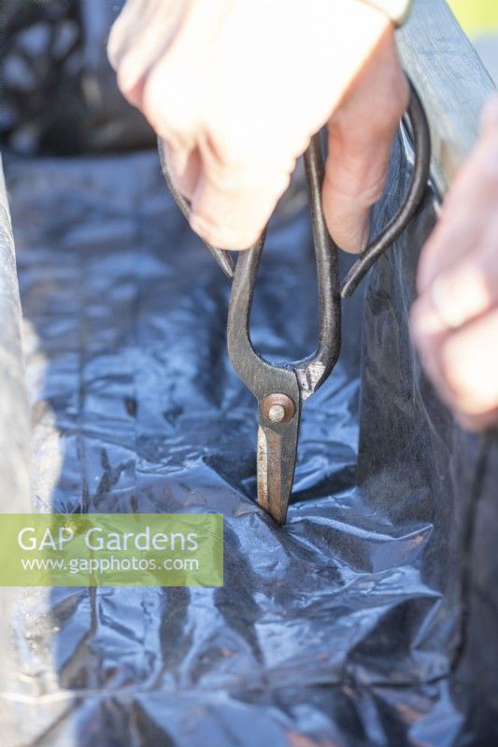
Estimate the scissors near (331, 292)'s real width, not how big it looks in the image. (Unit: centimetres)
8 centimetres

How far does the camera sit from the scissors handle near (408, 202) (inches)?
19 inches

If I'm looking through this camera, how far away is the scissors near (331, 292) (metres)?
0.52 metres

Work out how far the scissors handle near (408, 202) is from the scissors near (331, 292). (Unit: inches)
2 inches

